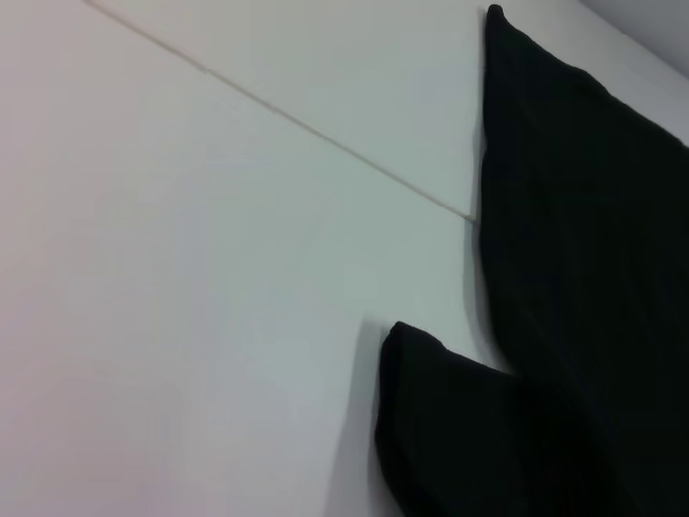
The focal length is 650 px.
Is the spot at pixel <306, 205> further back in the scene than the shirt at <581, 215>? No.
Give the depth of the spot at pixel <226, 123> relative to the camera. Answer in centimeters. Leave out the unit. 28.8
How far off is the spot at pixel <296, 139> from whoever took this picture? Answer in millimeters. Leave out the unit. 308
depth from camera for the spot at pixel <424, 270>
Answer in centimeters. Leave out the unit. 29.6
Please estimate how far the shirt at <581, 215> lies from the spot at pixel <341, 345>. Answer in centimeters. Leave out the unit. 22.6
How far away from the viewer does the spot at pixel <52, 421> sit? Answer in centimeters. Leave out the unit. 17.0
